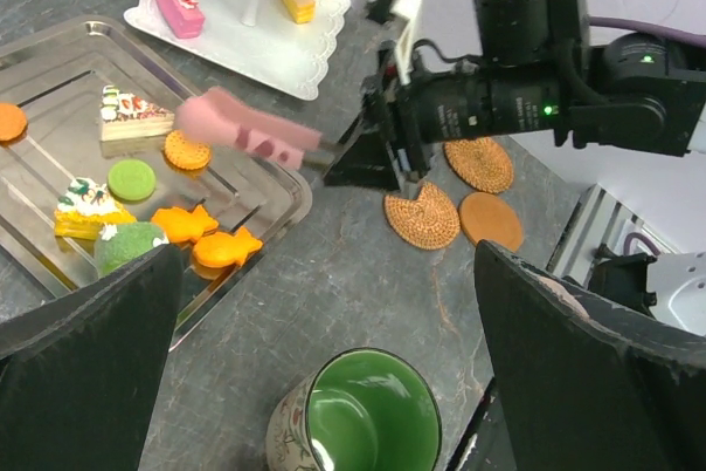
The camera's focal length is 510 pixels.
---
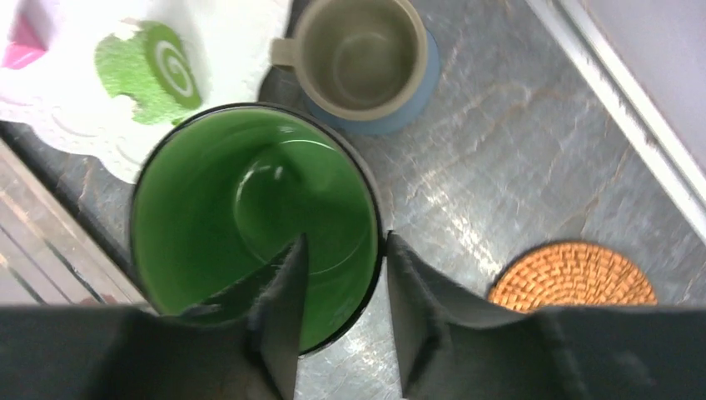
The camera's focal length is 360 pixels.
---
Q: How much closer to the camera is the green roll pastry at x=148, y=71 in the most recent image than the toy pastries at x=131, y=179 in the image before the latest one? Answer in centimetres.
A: 28.7 centimetres
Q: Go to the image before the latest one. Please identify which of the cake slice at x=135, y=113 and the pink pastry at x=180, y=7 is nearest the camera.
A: the cake slice
